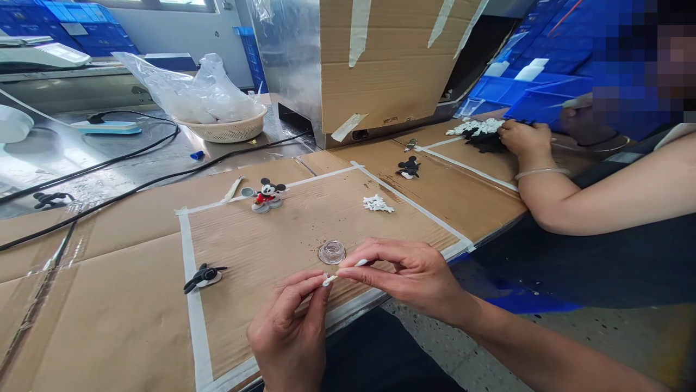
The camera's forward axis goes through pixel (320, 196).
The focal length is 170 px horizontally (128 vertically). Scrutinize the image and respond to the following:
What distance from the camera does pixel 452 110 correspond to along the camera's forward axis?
62.0cm

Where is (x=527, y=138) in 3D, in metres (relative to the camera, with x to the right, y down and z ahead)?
(0.466, -0.173, 0.383)

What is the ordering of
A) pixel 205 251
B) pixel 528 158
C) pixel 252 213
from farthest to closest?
1. pixel 528 158
2. pixel 252 213
3. pixel 205 251

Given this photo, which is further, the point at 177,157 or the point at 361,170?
the point at 177,157

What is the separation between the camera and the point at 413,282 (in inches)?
5.54

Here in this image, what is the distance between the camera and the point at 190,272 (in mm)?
237

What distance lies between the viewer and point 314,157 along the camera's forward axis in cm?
45.7

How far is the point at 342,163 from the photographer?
43.4cm

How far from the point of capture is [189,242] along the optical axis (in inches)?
10.69

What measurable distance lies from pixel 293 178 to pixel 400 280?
1.032ft

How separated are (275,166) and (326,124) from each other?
179mm

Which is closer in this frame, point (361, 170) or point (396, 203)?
point (396, 203)

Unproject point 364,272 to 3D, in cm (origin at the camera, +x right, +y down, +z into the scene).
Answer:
(3.8, 9.1, 15.2)

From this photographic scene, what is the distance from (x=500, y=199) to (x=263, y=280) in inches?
18.71

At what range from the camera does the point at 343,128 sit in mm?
414

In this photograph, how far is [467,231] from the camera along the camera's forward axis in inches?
11.39

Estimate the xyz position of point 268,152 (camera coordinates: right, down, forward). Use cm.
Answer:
(-15.2, -16.4, 48.2)

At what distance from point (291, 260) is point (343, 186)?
21.1cm

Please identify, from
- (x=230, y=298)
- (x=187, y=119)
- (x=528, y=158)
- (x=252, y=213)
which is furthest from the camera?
(x=187, y=119)

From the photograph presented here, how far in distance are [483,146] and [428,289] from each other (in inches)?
23.12

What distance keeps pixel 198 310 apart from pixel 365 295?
0.672 feet

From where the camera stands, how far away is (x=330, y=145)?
48.7 centimetres
